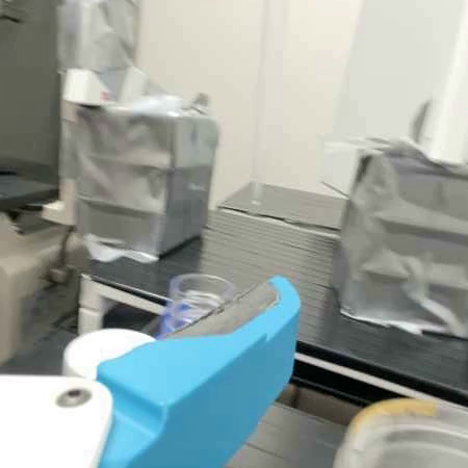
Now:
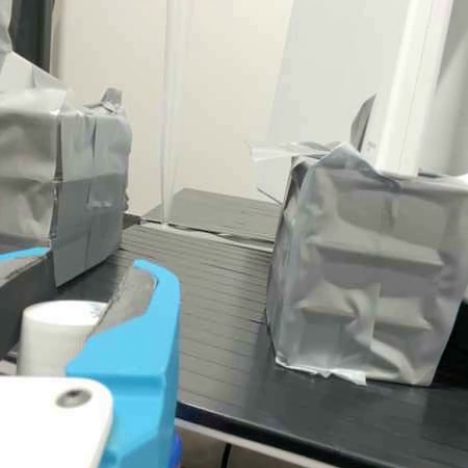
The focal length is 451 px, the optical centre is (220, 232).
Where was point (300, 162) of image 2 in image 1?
[365, 154]
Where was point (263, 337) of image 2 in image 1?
[330, 297]
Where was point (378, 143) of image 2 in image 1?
[432, 136]
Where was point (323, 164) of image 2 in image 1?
[386, 154]
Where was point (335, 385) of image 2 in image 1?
[394, 333]
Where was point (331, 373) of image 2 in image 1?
[390, 325]
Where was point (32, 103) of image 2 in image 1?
[156, 107]
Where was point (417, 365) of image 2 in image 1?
[463, 321]
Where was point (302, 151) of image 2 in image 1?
[367, 145]
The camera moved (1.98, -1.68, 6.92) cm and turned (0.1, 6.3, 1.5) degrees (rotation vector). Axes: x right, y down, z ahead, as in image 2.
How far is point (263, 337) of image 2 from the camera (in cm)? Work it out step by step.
Same point in image 1: (330, 297)
Lens distortion: small
Without the rotation = (330, 297) rotated by (-0.1, -6.3, -1.5) degrees = (280, 294)
Parallax in y = 294 − 337 = -43 px
Pixels from centre = 294 − 232 = 62 px
Depth = (focal length × move down − pixels from centre × move ahead) / parallax = (451 × (-1.68) − 62 × 6.92) / (-43) = (-757.68 − 429.04) / (-43) = -1186.72 / (-43) = 27.6 cm
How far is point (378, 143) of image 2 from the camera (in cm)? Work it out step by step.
Same point in image 1: (432, 136)
Lens distortion: small
Without the rotation = (432, 136) rotated by (-0.1, -6.3, -1.5) degrees = (372, 136)
Parallax in y = 136 − 143 = -7 px, too small to triangulate
Depth ≈ 22.7 cm
